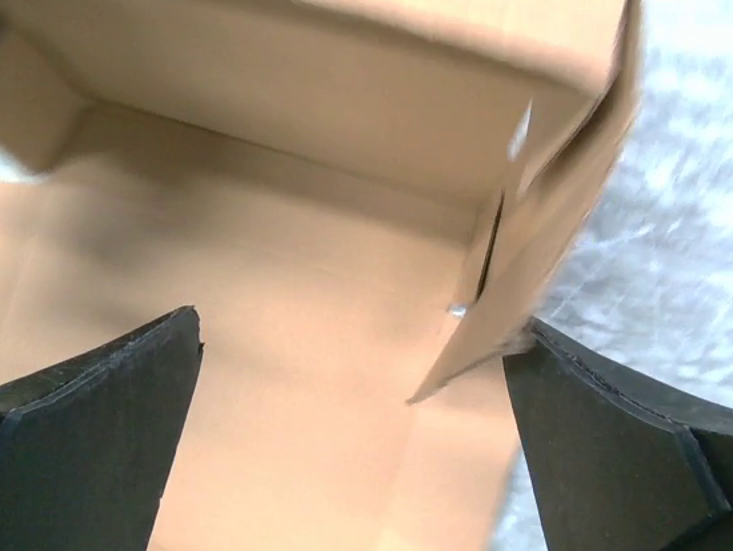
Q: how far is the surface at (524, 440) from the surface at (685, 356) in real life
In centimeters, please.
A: Around 20.9 cm.
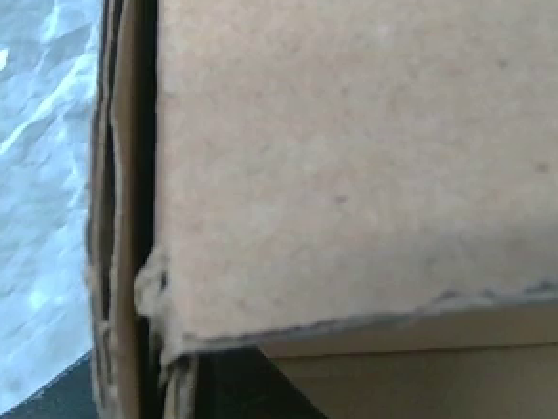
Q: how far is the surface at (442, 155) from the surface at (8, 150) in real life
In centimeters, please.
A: Around 24.6 cm.
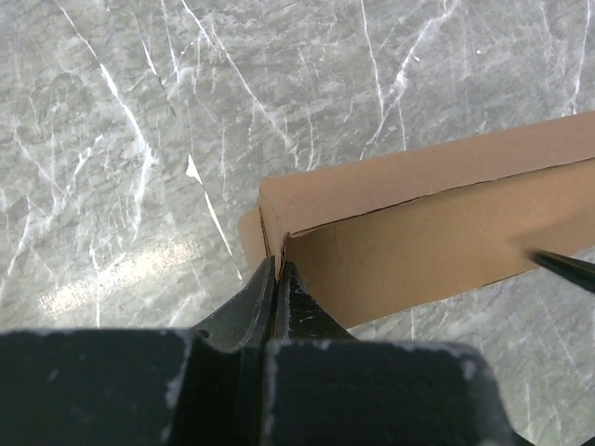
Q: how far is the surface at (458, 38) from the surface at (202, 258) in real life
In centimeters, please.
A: Around 35.9 cm.
